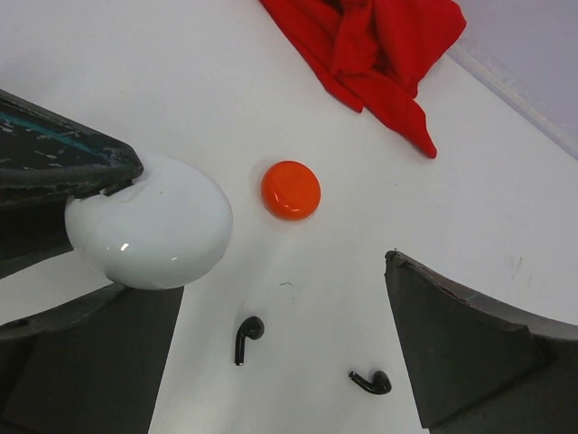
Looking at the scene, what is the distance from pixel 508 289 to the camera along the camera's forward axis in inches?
13.98

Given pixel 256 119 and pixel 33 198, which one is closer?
pixel 33 198

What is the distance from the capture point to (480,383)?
7.7 cm

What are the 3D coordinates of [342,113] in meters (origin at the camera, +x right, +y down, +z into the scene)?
(0.053, -0.104, 0.349)

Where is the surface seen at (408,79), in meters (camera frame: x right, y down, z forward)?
(0.125, -0.145, 0.366)

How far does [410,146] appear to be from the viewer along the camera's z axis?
37.2 cm

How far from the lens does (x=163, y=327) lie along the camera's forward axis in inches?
4.83

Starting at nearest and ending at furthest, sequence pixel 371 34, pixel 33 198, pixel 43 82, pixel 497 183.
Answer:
pixel 33 198
pixel 43 82
pixel 371 34
pixel 497 183

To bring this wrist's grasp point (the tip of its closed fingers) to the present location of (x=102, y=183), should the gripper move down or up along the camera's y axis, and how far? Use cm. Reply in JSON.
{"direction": "up", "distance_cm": 2.6}

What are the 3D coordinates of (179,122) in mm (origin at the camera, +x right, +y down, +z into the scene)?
(-86, -75, 274)

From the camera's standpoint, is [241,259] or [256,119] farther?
[256,119]

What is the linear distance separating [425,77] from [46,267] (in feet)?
1.413

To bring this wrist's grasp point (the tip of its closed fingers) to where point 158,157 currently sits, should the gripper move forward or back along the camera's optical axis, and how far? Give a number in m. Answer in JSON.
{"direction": "back", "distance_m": 0.036}

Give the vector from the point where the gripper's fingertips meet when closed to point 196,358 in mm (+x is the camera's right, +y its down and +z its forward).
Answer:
(-57, 72, 72)

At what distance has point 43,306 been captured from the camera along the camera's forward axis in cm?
20.0

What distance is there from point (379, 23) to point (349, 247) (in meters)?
0.208

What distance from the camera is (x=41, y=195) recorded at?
85 mm

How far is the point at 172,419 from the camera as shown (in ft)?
0.672

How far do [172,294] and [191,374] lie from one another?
0.109 m

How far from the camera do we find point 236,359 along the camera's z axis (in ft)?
0.745

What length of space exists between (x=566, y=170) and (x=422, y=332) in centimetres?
51.8

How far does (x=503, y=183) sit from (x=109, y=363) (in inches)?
17.75

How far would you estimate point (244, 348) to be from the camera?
235 millimetres

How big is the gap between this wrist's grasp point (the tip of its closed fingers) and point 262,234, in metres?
0.121

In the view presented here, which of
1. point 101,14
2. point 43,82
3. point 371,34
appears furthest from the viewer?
point 371,34

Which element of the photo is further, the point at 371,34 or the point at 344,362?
the point at 371,34

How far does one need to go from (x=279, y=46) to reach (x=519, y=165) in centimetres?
33.2
